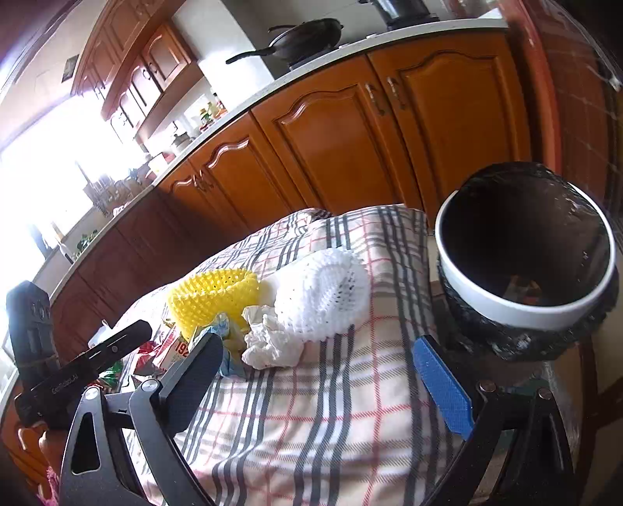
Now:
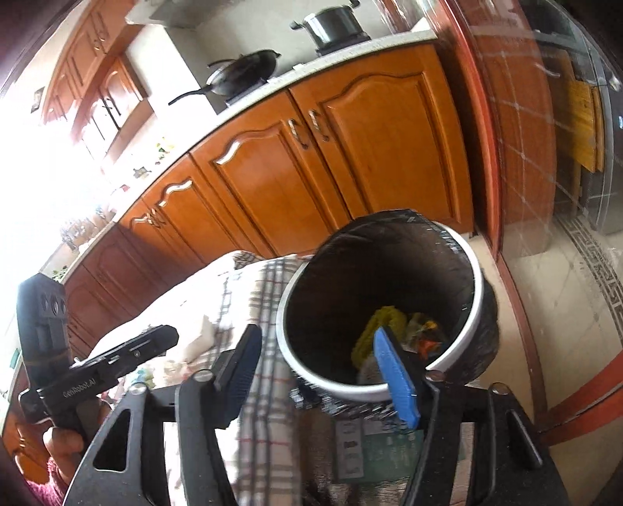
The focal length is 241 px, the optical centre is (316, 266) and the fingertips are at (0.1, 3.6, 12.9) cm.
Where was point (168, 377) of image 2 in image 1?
[268, 330]
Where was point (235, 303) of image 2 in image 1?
[347, 245]
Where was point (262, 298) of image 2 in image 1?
[386, 240]
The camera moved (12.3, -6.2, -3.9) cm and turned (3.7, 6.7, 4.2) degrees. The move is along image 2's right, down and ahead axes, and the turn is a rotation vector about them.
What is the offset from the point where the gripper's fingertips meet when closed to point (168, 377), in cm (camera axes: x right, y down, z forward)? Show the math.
Match in image 1: (268, 330)
Lens distortion: too large to triangulate
Depth ≈ 22.0 cm
Right of the camera ≈ -17.3 cm
Down from the camera ≈ 13.1 cm
From the fingertips = (right, down, depth) - fingertips = (-17.3, 13.1, 22.0) - (0.1, 3.6, 12.9) = (-17.4, 9.5, 9.1) cm
Would closing now pinch that exact spot? no
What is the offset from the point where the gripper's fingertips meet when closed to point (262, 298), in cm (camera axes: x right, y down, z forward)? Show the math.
Match in image 1: (386, 240)
Lens distortion: small
Without the rotation = (386, 240) rotated by (-3.7, -6.7, -4.2) degrees = (355, 252)
Disparity in x = 355 - 262 = 93 px
Pixels from centre = 355 - 316 = 39 px
Depth = (focal length * move right - pixels from centre * move ahead) / disparity = (241 * 12.3 - 39 * (-3.9)) / 93 = (2964.3 - (-152.1)) / 93 = 3116.4 / 93 = 33.5 cm
Right of the camera ≈ -7.7 cm
Down from the camera ≈ 4.6 cm
From the fingertips = (right, down, depth) - fingertips = (-7.7, 4.6, 33.5) - (0.1, 3.6, 12.9) = (-7.8, 1.0, 20.6) cm
Would closing now pinch that exact spot? no
